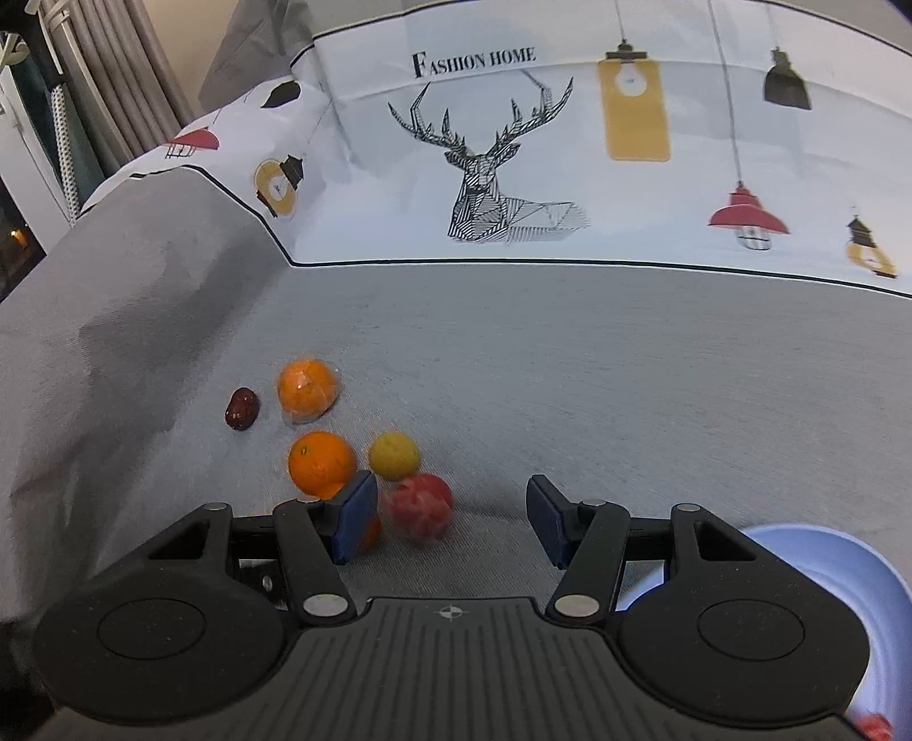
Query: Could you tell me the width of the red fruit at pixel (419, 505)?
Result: 3 centimeters
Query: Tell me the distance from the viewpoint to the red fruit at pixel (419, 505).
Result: 19 centimeters
